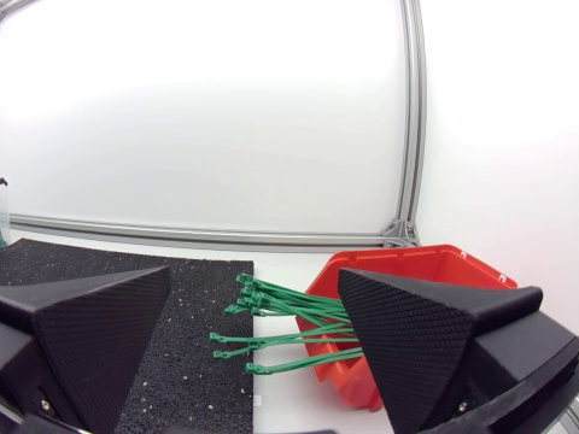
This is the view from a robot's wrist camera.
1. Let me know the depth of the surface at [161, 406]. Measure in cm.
About 18.9 cm.
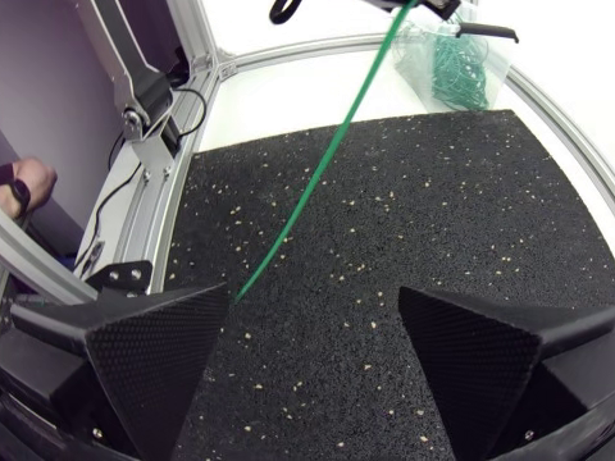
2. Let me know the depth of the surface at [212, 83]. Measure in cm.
About 58.9 cm.
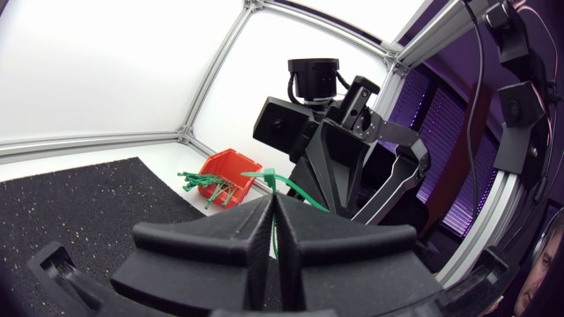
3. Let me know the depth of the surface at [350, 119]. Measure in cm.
About 16.3 cm.
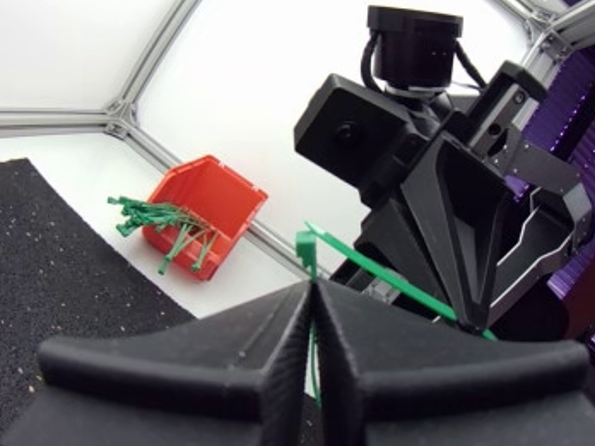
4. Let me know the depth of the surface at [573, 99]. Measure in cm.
About 211.5 cm.
